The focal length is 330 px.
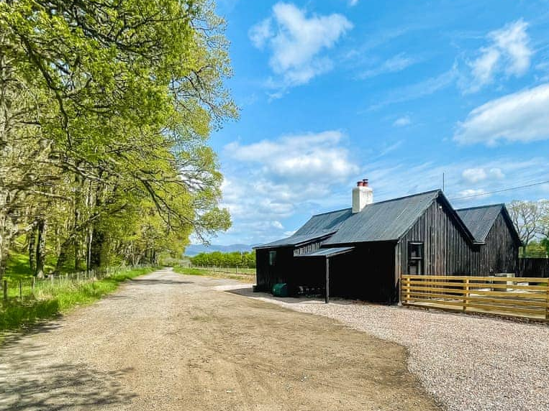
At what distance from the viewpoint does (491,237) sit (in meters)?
22.3

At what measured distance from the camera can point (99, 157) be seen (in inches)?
392

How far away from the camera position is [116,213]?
22713 mm

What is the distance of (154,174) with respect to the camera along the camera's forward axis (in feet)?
48.9

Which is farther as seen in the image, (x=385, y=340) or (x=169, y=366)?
(x=385, y=340)

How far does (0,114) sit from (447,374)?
44.5 ft

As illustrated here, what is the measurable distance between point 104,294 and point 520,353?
739 inches

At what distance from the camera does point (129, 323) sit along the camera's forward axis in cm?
1051

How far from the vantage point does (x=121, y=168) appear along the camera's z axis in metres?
12.8

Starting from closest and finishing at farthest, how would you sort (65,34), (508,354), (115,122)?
(65,34) → (508,354) → (115,122)

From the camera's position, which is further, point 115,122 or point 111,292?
point 111,292

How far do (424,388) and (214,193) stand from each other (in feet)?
75.0

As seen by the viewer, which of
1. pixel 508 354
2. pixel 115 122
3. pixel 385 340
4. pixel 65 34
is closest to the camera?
pixel 65 34

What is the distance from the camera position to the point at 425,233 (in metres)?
16.3

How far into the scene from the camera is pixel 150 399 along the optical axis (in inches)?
192

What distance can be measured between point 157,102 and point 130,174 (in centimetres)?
611

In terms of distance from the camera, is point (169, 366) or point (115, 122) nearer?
point (169, 366)

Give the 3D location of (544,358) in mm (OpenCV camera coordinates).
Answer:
(5592, 3186, 6893)

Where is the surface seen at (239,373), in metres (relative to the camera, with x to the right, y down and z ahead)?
(-0.63, 3.03, 5.95)

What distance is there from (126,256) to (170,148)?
36587 millimetres

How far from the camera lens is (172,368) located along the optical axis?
620 cm

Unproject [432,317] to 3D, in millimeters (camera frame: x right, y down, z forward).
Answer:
(5590, 3974, 11786)

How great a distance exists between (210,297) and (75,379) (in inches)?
483
